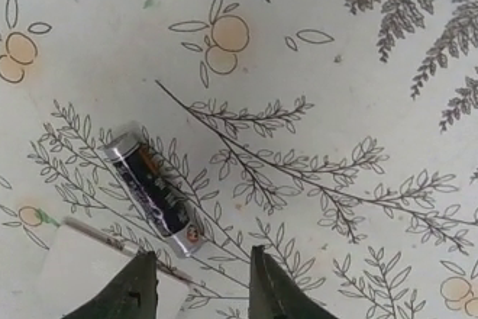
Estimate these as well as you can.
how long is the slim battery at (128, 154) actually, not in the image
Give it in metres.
I'd say 0.045 m.
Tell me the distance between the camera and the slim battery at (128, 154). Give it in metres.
About 0.167 m from the camera.
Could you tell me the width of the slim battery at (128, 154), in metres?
0.011 m wide.
